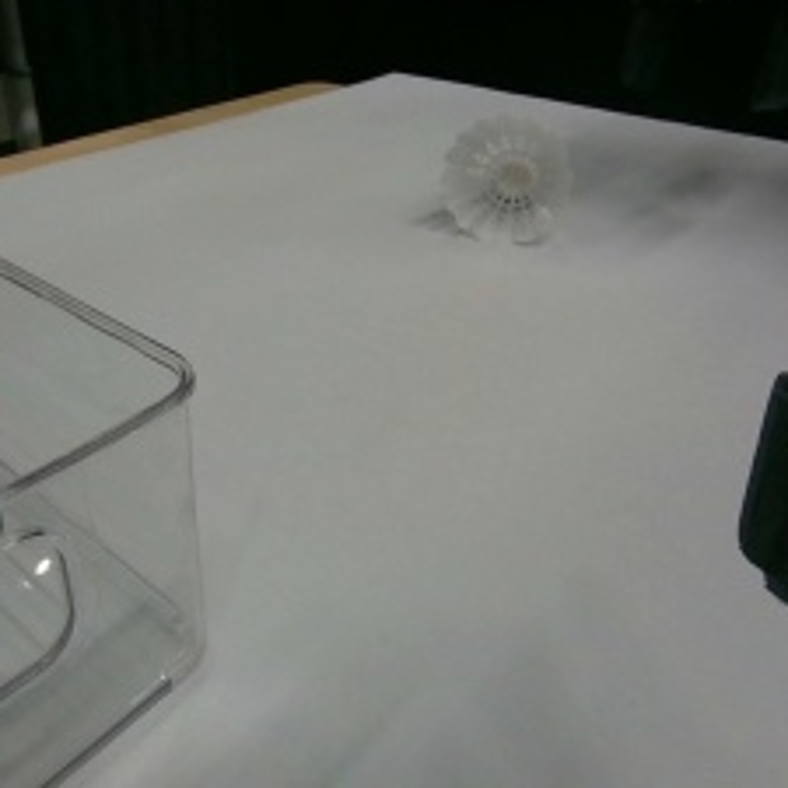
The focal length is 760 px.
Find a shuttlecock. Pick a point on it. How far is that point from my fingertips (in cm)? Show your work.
Where the fingertips would meet: pixel (362, 418), depth ≈ 11.4 cm
Shuttlecock: pixel (506, 176), depth ≈ 39.2 cm
Ahead = object depth - fingertip depth = 39.2 - 11.4 = 27.8 cm
Right of the fingertips ≈ 9.8 cm
Down from the fingertips ≈ -10.6 cm
Distance = sqrt(ahead^2 + right^2 + down^2) = sqrt(27.8^2 + 9.8^2 + (-10.6)^2) = 31.3 cm
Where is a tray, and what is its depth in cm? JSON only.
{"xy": [82, 323], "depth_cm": 15.6}
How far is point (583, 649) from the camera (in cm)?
18.4
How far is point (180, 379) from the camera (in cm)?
13.7
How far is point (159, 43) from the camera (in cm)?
158.9
